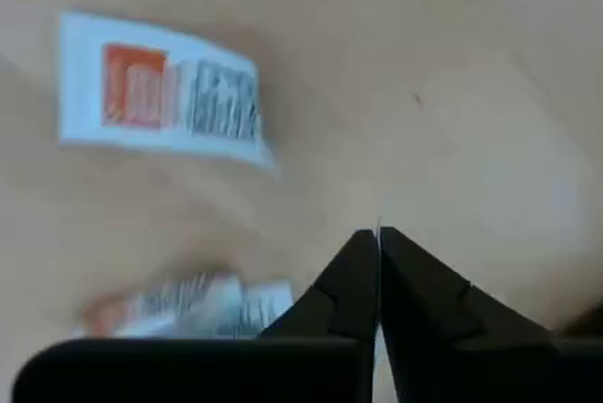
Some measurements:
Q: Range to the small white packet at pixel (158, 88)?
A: Around 11.8 centimetres.
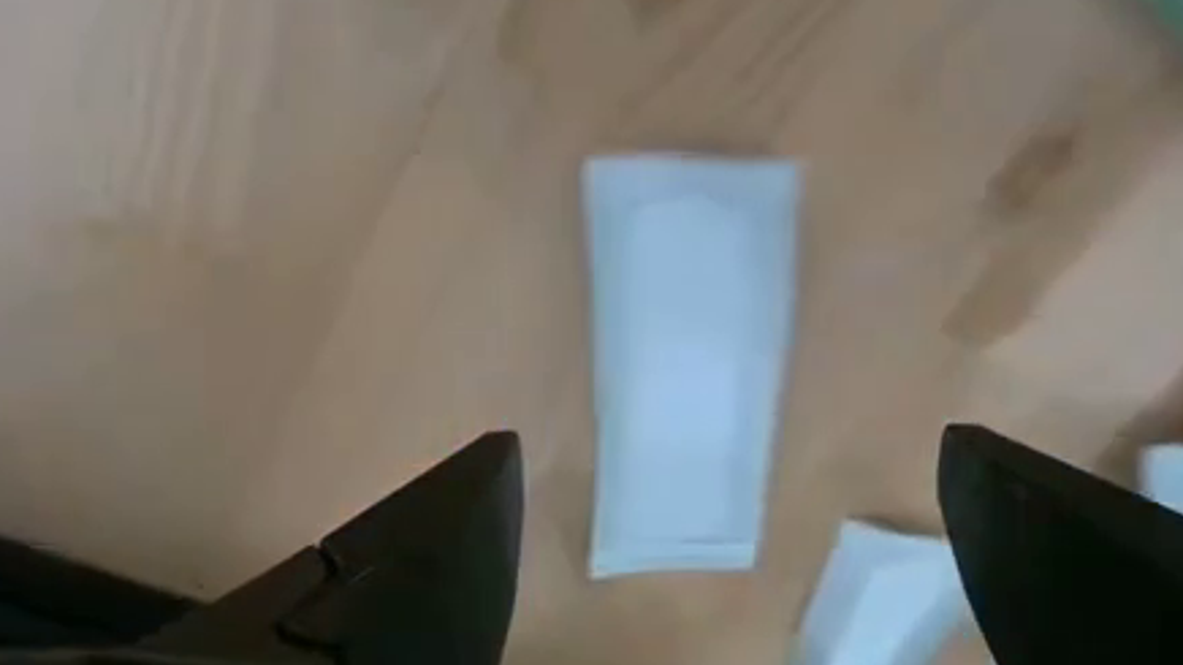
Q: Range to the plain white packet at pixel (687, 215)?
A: Around 14.0 centimetres.
